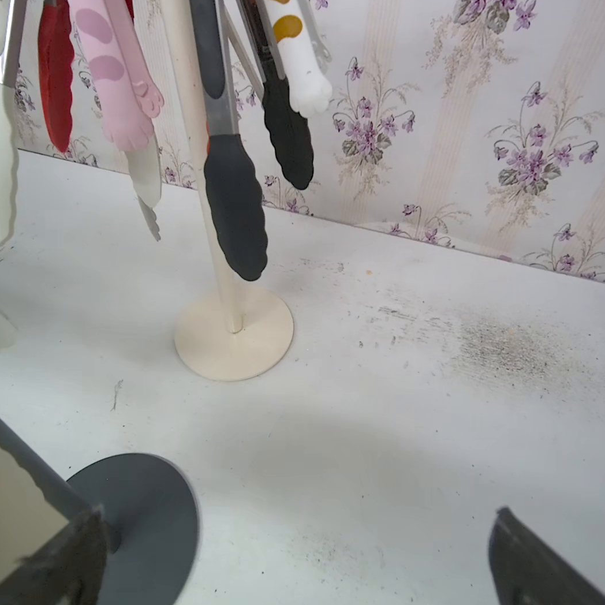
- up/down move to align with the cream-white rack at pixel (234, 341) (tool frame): 138 mm down
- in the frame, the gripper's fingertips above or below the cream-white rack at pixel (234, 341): Below
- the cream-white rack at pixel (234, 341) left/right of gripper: Left
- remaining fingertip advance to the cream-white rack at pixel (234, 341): 324 mm
